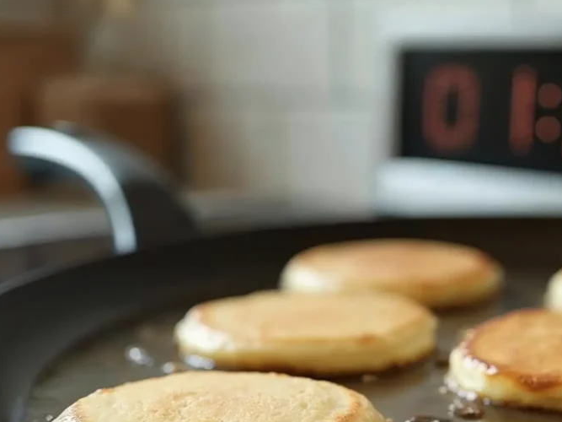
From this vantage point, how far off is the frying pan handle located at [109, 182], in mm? approximately 532mm
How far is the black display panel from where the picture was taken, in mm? approximately 617mm
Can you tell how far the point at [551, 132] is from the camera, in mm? approximately 620mm
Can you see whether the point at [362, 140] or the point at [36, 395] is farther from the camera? the point at [362, 140]
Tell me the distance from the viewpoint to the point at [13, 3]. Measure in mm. approximately 841mm
